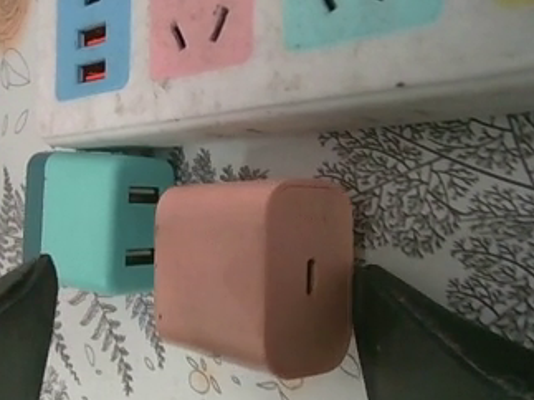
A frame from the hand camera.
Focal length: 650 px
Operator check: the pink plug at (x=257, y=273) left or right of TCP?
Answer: right
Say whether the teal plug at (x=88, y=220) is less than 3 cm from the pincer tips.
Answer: no
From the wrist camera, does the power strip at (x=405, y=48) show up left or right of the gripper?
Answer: right
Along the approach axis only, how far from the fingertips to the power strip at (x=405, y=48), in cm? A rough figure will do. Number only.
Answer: 1
